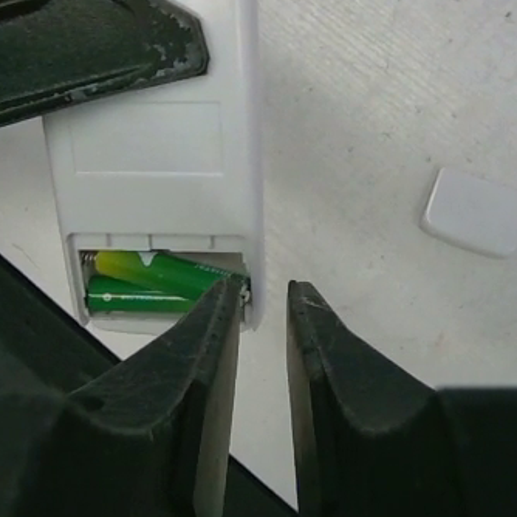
To tow the green battery at (144, 297) closer to the centre of the photo, which side of it should the rope be tied to, right or left?
1. left
2. right
-> 2.
In which direction, left or right, would the small white cover at (477, 211) travel across the frame if it were taken away from the middle?
1. right
2. left
-> 1.
Suppose the image is cut down the middle and the two halves trade places. Would the green battery at (144, 297) then sit in the right-hand half?
1. no
2. yes
-> 2.
